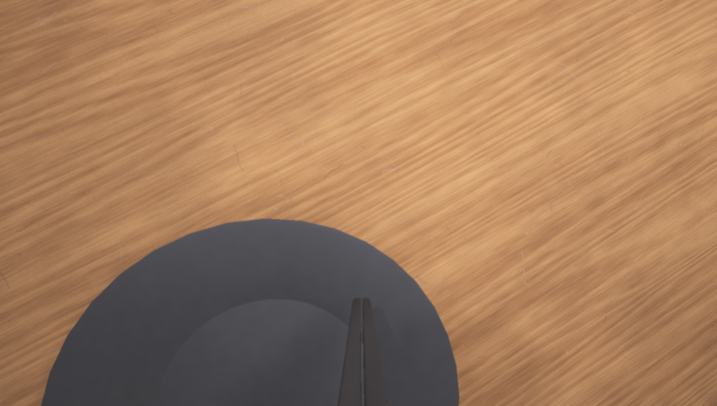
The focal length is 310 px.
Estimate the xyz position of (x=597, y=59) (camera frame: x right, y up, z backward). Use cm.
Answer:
(14.2, 8.5, -18.6)

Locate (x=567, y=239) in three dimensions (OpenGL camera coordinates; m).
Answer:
(0.123, -0.022, -0.185)

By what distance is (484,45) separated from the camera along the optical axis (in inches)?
6.88

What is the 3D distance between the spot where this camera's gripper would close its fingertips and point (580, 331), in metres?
0.146

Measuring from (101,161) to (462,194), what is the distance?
18.0 centimetres

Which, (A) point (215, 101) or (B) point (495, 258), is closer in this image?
(A) point (215, 101)

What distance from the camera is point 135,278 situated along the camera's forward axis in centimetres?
13.6

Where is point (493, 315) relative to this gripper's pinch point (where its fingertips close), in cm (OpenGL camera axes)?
(7.5, -2.1, -4.5)

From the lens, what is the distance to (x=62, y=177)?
143mm

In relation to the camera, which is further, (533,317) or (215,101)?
(533,317)

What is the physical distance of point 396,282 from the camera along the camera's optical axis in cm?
15.5

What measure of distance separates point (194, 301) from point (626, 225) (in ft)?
0.805

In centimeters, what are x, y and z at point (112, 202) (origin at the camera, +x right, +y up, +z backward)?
(-11.5, 0.0, -14.7)

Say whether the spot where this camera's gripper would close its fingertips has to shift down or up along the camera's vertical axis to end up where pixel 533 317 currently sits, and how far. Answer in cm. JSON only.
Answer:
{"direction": "down", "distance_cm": 2.4}

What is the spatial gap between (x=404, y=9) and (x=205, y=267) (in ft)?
0.538

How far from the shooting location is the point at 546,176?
182 millimetres

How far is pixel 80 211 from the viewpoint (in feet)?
0.475

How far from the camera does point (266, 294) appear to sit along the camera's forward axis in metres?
0.153

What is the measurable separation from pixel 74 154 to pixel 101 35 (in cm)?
5.6

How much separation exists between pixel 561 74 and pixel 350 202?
0.145 m

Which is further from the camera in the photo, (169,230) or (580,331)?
(580,331)

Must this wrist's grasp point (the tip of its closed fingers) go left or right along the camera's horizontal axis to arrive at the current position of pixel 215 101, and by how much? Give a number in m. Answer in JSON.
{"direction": "left", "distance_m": 0.071}

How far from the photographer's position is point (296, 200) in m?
0.160

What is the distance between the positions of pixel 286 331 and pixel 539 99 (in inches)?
7.41

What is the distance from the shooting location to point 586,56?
0.185 metres
